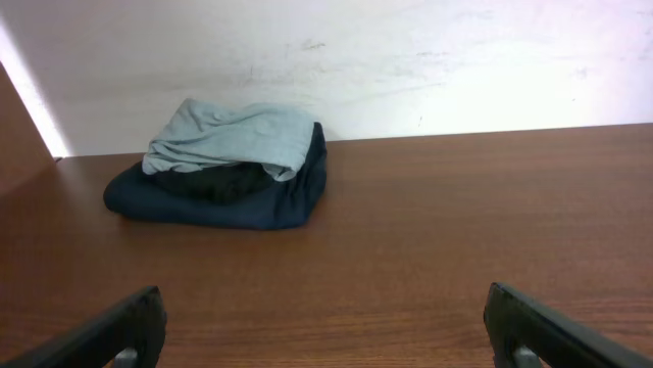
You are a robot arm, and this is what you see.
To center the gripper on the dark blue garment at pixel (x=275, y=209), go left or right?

Left.

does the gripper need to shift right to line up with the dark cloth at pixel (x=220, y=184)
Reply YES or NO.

NO.

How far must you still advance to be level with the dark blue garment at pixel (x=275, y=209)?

27.2 centimeters.

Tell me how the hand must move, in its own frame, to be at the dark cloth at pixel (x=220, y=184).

13.2 centimeters to the left, then 10.7 centimeters down, then 29.5 centimeters forward.

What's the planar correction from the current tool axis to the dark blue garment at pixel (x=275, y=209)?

6.2 centimeters to the left, then 12.8 centimeters down.

